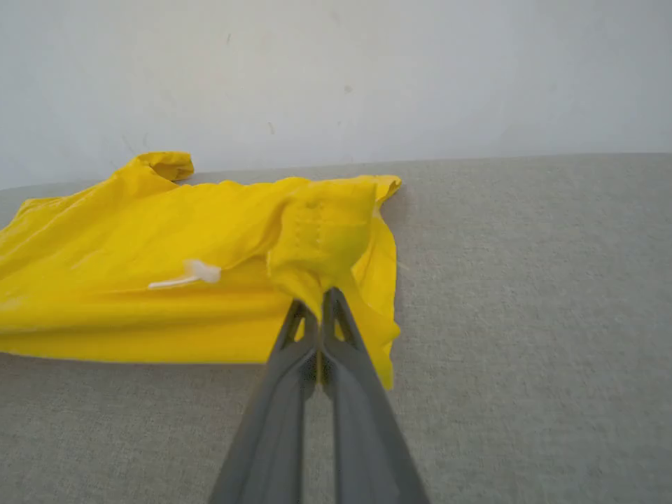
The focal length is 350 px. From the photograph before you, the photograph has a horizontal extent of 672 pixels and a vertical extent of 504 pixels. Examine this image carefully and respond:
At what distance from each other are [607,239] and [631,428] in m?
0.152

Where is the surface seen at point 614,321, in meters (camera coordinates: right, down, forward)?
(0.172, 0.043, 0.216)

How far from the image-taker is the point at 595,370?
0.638ft

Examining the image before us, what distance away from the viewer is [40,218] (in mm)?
340

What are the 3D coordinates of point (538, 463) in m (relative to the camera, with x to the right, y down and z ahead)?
(0.097, 0.101, 0.166)

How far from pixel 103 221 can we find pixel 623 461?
425 mm

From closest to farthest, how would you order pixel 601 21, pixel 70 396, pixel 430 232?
pixel 70 396, pixel 430 232, pixel 601 21

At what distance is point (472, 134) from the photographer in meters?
0.519

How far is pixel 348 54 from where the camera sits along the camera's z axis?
455 mm

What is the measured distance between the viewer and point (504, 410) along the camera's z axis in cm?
18.3

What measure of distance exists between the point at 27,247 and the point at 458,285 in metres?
0.366

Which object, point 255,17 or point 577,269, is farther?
point 255,17

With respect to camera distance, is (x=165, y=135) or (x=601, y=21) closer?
(x=601, y=21)

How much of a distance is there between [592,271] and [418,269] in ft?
0.394

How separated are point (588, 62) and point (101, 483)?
0.631m

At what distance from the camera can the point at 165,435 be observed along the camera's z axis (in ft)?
0.627

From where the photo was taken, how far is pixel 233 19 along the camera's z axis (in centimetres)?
43.5

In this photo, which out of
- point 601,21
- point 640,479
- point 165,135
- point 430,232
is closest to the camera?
point 640,479

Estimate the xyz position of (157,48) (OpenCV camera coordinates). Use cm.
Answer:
(-25.2, -28.8, 46.9)

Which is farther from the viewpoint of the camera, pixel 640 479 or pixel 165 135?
pixel 165 135

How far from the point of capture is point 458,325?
22.1 cm

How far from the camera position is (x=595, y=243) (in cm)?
26.8

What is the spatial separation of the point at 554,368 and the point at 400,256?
12.1 centimetres
